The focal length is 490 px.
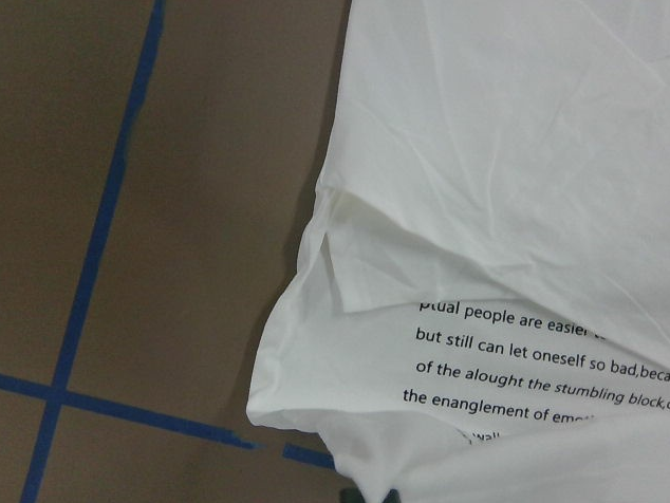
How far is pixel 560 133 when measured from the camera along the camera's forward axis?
1.120 feet

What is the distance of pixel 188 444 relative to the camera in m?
0.34

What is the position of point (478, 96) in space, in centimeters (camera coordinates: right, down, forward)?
(9.7, -10.5, 33.4)

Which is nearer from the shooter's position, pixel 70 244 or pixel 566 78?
pixel 70 244

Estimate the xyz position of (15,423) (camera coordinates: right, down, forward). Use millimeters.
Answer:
(-210, 113, 320)

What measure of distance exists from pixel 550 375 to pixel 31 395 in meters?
0.35

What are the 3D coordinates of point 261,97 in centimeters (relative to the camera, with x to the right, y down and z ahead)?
(-4.9, -10.3, 33.0)

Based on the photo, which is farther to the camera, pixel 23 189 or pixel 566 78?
pixel 566 78

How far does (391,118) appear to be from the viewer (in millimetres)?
329

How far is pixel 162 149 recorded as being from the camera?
0.33m

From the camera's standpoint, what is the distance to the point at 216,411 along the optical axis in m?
0.34

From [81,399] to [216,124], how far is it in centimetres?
20.4

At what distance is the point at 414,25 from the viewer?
329 millimetres

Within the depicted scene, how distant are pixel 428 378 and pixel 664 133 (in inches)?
9.57

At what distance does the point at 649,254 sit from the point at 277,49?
29.7cm

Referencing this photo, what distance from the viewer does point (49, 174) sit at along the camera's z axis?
31.8 cm

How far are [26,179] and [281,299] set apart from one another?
7.16 inches

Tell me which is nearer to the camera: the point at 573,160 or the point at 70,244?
the point at 70,244

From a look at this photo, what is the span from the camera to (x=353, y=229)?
0.33m

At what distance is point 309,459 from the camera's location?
343 millimetres

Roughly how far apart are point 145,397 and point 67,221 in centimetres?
12.8
